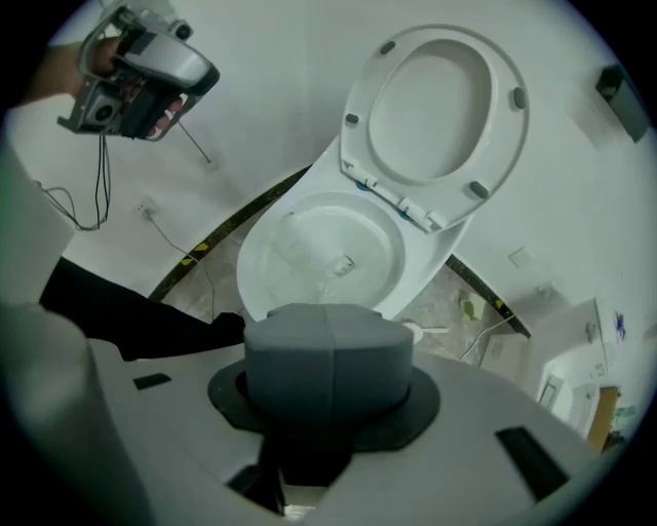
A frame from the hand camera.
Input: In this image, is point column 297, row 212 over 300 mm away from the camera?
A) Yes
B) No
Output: A
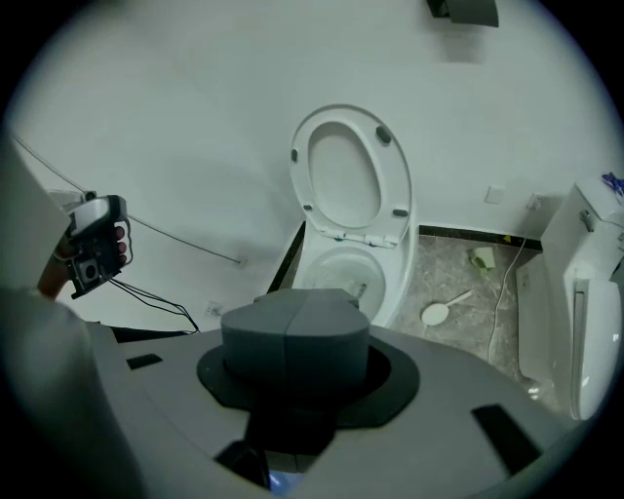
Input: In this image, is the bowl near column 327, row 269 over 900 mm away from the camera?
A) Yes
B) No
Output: B
